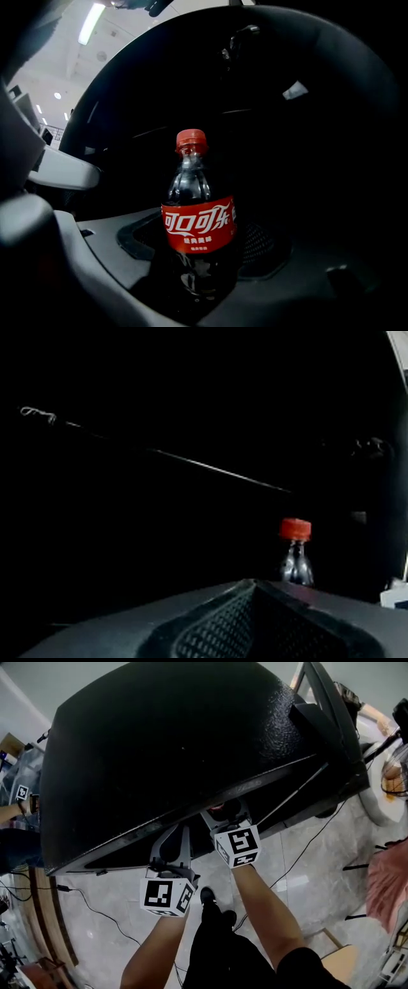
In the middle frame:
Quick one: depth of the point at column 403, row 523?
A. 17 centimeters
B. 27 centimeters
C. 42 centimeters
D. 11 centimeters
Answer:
A
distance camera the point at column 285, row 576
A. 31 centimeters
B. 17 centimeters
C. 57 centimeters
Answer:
B
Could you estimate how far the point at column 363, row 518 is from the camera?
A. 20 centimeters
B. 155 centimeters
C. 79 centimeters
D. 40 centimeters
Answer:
A
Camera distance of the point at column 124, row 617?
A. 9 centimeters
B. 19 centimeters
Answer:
A
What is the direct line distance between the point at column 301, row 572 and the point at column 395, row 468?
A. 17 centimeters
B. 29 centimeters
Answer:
A
